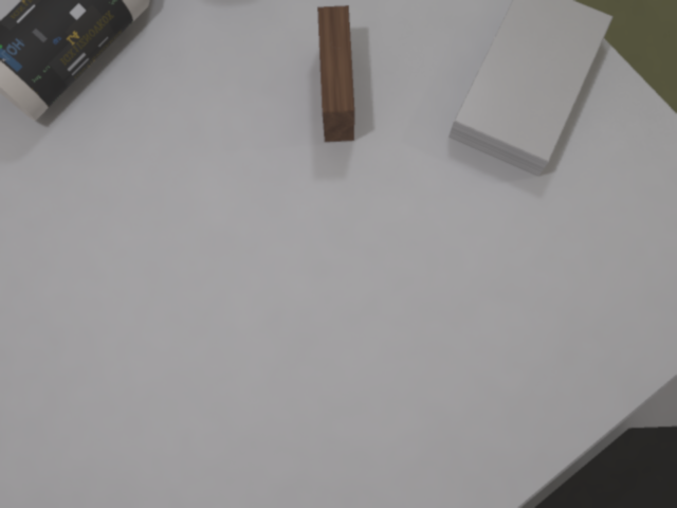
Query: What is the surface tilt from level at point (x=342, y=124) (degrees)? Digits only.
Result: 90
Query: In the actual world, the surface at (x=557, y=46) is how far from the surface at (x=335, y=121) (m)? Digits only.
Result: 0.194
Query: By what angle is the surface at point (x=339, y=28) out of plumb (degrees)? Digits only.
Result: 90
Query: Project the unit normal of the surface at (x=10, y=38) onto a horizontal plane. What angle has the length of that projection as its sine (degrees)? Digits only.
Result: 0
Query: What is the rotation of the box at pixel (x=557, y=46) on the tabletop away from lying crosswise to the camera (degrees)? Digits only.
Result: 64
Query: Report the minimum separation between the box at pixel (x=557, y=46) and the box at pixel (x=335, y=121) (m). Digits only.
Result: 0.079
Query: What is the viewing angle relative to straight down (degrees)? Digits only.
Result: 14
